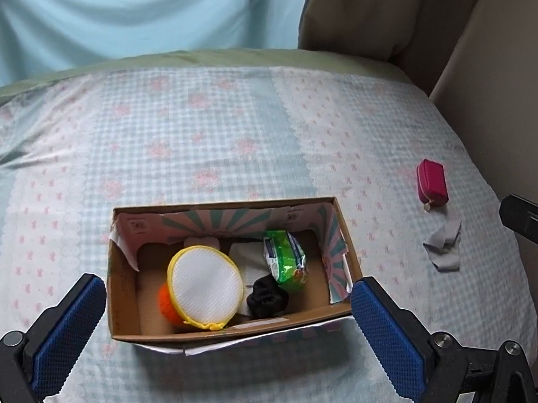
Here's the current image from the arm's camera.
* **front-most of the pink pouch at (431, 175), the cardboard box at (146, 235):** the cardboard box
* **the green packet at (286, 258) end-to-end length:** 9 centimetres
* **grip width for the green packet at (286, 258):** 5 centimetres
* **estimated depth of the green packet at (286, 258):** 40 centimetres
